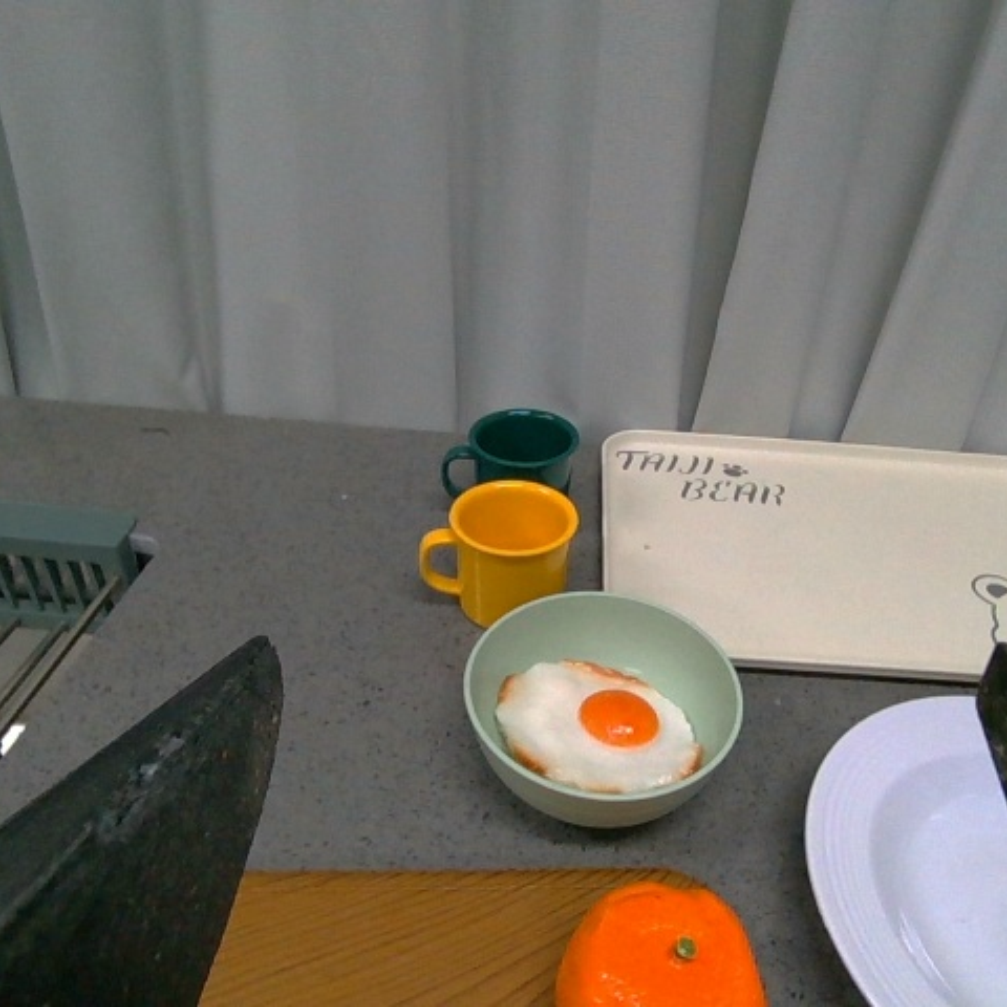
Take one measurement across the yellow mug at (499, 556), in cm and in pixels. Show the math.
True size ≈ 9.0 cm
Edges: (460, 601), (556, 492)
Size in pixels = √((556 − 460)² + (601 − 492)²) = 145 px
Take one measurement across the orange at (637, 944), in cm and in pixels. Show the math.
True size ≈ 6.3 cm
Edges: (569, 944), (750, 944)
Size in pixels = 750 − 569 = 181 px
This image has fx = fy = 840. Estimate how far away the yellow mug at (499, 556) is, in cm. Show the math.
Distance = focal length × true size ÷ size in pixels = 840 × 9.0 ÷ 145 = 52.1 cm
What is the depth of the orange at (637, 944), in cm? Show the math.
Distance = focal length × true size ÷ size in pixels = 840 × 6.3 ÷ 181 = 29.2 cm
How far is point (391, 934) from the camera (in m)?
0.34
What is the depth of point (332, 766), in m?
0.43
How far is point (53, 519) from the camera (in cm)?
59.4
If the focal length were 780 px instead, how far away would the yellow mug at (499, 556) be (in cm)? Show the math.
Distance = focal length × true size ÷ size in pixels = 780 × 9.0 ÷ 145 = 48.4 cm
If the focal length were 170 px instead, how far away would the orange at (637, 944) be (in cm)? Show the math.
Distance = focal length × true size ÷ size in pixels = 170 × 6.3 ÷ 181 = 5.9 cm
